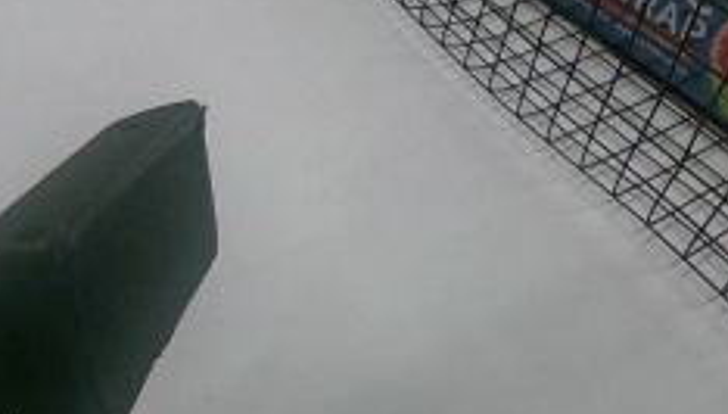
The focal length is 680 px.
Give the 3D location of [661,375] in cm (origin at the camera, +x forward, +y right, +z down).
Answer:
(15.5, 7.0, 4.0)

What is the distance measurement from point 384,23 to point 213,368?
0.469 feet

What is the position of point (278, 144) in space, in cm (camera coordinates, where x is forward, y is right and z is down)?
(20.4, -2.5, -1.9)

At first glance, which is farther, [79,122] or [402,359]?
[79,122]

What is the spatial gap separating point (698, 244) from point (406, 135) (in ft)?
0.296

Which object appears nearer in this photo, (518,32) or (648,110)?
(648,110)

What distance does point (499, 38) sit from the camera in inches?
9.49

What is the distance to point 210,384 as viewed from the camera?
155 mm

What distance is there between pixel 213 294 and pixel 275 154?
49 mm

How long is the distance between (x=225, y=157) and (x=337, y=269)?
0.052 meters

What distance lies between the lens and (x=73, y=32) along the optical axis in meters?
0.239

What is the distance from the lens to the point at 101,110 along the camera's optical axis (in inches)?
8.38

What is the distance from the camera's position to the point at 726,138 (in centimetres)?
20.5

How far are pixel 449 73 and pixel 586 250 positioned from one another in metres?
0.082

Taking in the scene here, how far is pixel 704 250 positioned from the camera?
17.8 centimetres

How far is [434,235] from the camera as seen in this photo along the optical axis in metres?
0.182

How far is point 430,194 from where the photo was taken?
0.628 ft

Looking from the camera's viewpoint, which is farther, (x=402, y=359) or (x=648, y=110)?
(x=648, y=110)

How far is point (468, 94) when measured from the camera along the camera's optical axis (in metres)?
0.220

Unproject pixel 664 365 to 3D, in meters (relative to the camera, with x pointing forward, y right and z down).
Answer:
(0.157, 0.071, 0.038)

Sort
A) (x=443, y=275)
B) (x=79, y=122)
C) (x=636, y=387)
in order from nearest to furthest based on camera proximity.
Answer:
(x=636, y=387), (x=443, y=275), (x=79, y=122)

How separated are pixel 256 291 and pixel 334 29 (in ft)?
0.369

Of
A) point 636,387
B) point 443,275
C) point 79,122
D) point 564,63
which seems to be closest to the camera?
point 636,387
